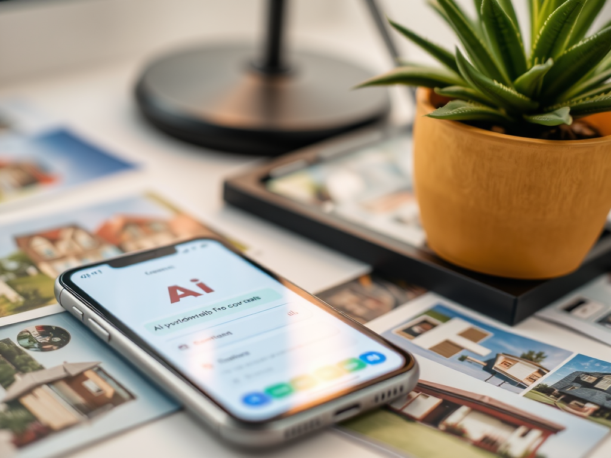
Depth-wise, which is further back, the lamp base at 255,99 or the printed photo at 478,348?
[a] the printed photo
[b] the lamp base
b
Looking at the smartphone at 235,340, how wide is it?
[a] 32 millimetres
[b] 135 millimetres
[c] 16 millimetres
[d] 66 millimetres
d
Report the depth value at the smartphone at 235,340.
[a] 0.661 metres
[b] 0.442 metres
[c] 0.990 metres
b
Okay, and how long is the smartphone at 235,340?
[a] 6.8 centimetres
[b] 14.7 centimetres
b
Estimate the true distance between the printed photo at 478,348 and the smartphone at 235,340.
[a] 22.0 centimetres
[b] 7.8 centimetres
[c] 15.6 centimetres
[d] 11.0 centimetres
d
